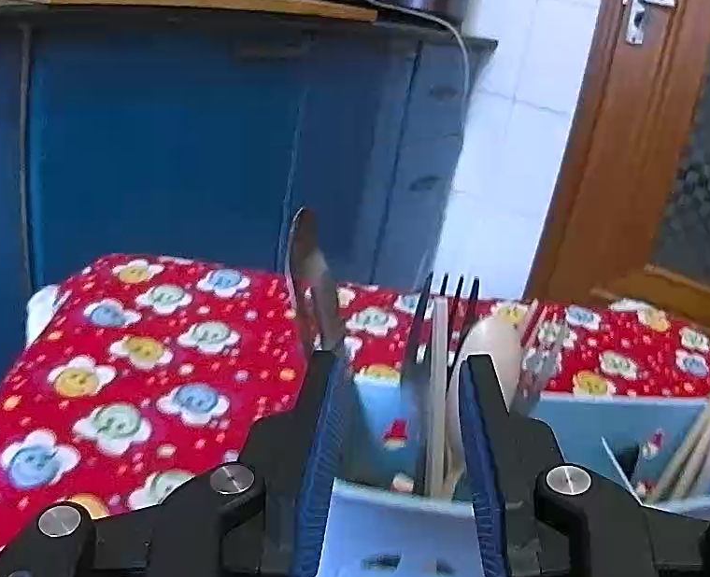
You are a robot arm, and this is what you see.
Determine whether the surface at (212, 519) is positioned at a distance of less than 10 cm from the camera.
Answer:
Yes
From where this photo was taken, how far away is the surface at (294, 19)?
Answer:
76.4 cm
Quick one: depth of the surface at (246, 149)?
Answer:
81.2 cm
